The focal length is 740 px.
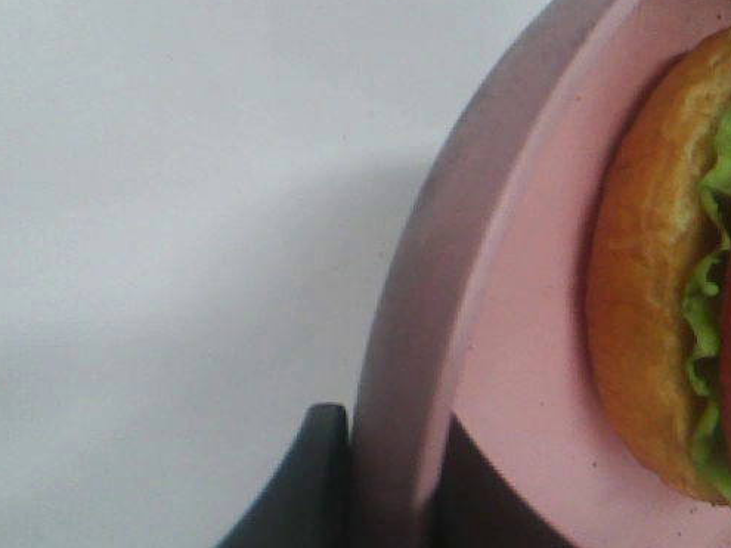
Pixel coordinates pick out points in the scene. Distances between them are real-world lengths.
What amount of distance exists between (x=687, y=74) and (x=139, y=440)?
0.668ft

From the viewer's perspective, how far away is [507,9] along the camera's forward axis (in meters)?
0.325

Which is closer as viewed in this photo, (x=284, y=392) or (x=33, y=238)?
(x=33, y=238)

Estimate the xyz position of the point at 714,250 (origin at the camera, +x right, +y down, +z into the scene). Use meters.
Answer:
(0.060, -0.004, 0.128)

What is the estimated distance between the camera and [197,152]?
0.830 feet

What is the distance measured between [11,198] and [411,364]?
0.179 metres

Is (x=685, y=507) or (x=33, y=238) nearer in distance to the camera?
(x=685, y=507)

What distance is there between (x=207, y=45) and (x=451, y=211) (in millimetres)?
190

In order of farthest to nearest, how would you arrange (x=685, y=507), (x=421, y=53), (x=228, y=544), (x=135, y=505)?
(x=421, y=53) → (x=135, y=505) → (x=685, y=507) → (x=228, y=544)

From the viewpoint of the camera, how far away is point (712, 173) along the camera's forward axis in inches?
5.02

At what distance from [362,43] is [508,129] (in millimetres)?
212

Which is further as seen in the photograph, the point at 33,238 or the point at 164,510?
the point at 164,510

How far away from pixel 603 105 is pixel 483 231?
2.62 inches

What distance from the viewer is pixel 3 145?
0.219m

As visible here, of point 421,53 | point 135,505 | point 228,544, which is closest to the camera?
point 228,544

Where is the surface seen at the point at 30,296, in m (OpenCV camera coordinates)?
(-0.103, 0.007, 0.228)

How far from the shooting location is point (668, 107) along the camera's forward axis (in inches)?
5.30

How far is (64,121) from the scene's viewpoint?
228 millimetres

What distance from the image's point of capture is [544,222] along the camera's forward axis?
134 mm

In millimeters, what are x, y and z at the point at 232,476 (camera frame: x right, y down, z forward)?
(-50, 75, 278)

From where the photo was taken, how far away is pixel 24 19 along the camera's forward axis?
0.220 m

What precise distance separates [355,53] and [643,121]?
16.7cm

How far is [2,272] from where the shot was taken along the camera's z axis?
223 mm
